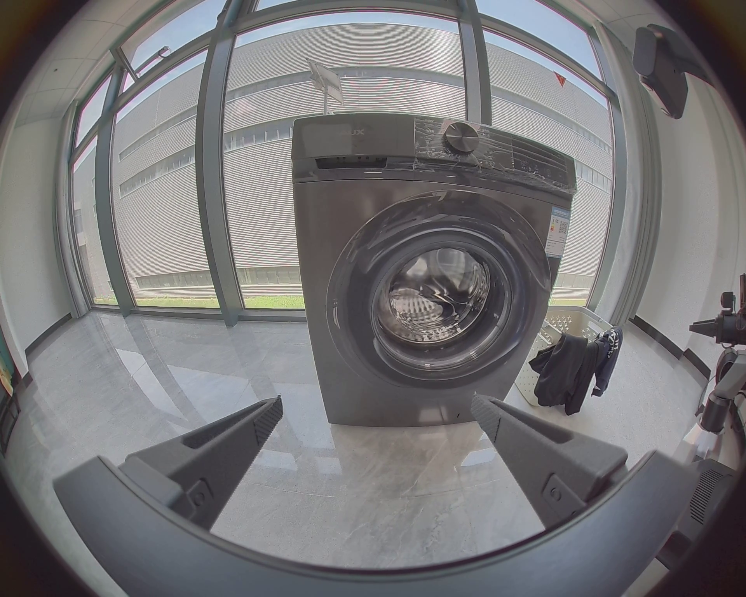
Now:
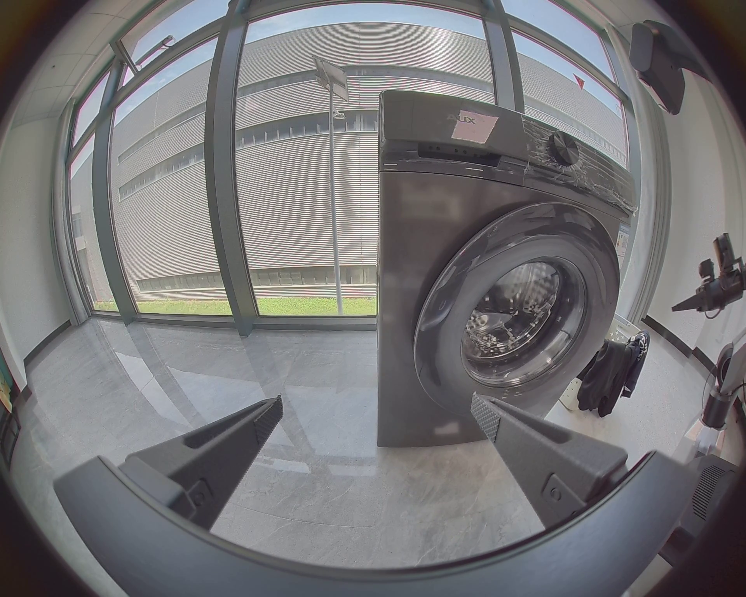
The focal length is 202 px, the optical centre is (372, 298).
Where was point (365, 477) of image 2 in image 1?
[315, 450]
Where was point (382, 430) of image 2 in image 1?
[328, 407]
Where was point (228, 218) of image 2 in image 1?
[216, 218]
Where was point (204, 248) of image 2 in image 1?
[201, 245]
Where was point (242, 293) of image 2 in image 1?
[229, 289]
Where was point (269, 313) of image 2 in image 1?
[254, 307]
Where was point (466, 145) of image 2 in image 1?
[357, 154]
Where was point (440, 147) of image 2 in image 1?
[335, 159]
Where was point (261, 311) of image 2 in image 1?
[247, 305]
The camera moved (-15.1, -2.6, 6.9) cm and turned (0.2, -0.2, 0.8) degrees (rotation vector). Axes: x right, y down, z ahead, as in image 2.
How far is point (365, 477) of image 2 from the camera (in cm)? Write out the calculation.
In image 1: (315, 450)
Lens distortion: too large to triangulate
Estimated depth ≈ 46.5 cm
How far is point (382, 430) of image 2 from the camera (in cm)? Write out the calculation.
In image 1: (328, 407)
Lens distortion: too large to triangulate
Estimated depth ≈ 48.8 cm
